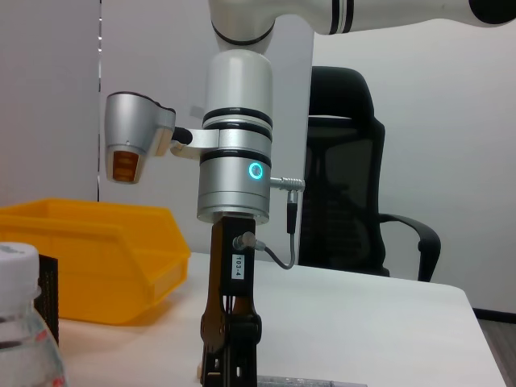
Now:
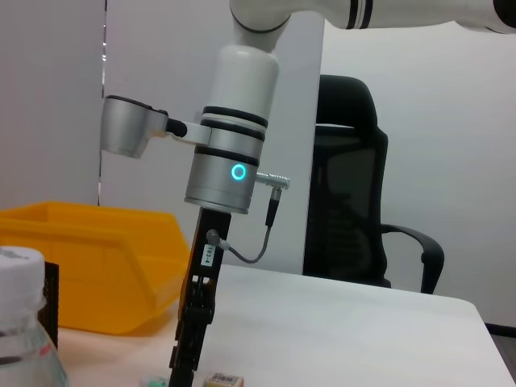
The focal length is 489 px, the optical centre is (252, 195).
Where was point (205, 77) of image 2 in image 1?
[199, 73]
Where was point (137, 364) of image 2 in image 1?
[135, 351]
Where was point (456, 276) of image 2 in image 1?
[456, 263]
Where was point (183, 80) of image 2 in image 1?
[177, 76]
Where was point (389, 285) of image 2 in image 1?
[388, 274]
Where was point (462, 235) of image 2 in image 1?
[461, 223]
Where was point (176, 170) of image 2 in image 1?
[173, 165]
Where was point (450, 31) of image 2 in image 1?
[446, 20]
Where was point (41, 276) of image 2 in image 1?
[36, 269]
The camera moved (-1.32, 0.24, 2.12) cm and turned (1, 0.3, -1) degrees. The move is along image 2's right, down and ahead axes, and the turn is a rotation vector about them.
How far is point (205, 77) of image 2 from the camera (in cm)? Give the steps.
Match in image 1: (199, 73)
Lens distortion: small
Corrected for the turn = (199, 73) rotated by (-1, -0.3, 1) degrees = (199, 81)
Parallax in x = 199 - 205 = -6 px, too small to triangulate
Depth by eye ~ 88.5 cm
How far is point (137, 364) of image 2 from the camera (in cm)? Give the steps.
Match in image 1: (135, 351)
Lens distortion: small
Corrected for the turn = (135, 351) rotated by (-1, -0.3, 1) degrees = (129, 359)
Parallax in x = 129 - 137 = -8 px, too small to triangulate
Depth by eye ~ 48.4 cm
